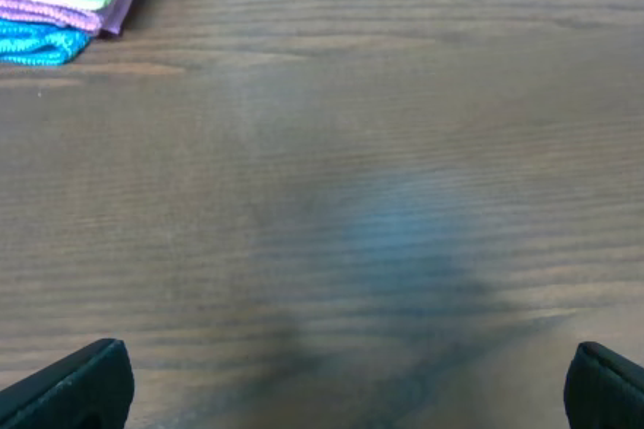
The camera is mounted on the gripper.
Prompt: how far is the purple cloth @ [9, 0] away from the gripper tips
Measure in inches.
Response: 11.7 inches

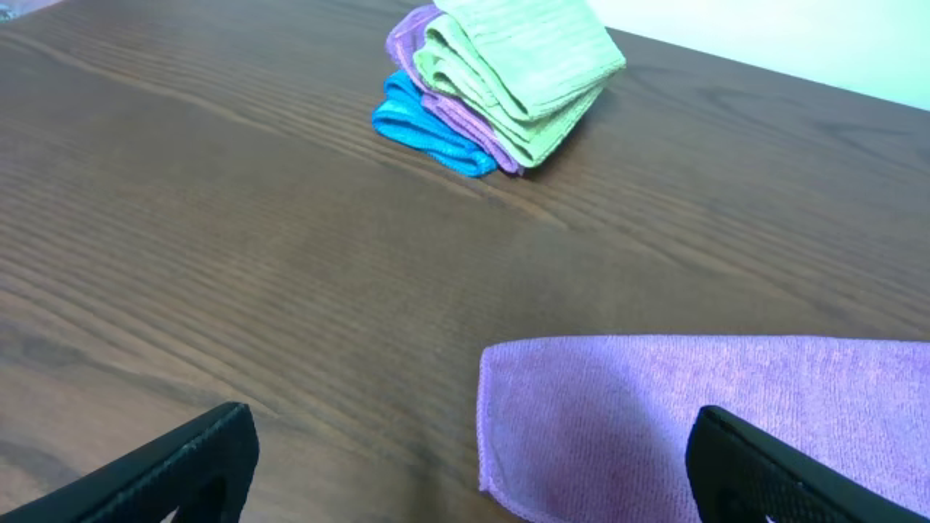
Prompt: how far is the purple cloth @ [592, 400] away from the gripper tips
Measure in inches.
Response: 5.3 inches

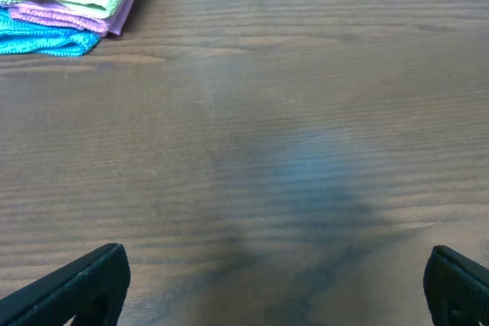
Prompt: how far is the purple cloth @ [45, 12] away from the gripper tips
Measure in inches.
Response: 11.6 inches

